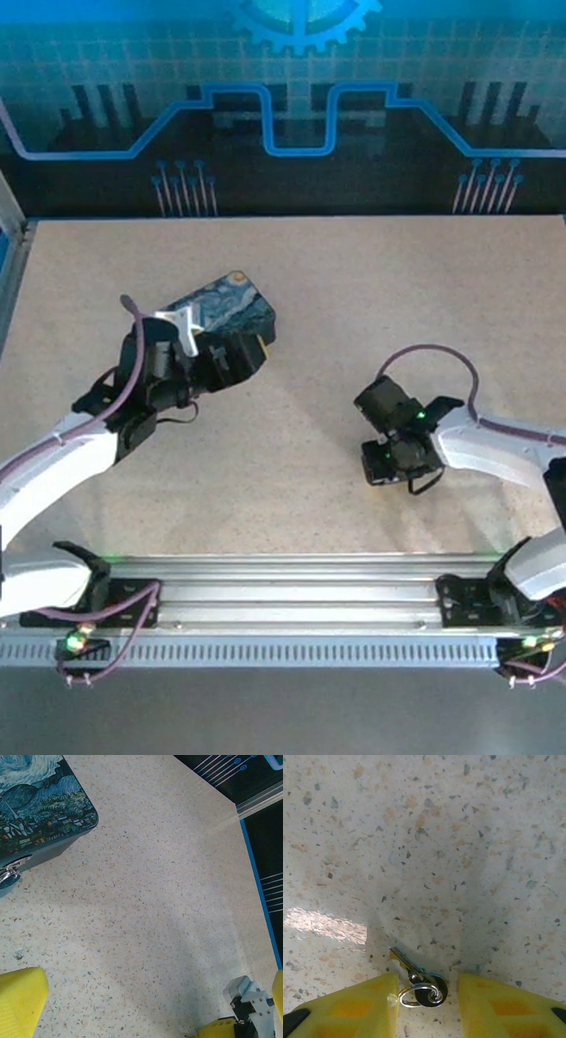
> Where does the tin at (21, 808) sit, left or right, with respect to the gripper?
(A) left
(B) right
A
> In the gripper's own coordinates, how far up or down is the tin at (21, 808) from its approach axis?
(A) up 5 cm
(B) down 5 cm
A
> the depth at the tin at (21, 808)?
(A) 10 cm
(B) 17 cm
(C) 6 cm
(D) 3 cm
B
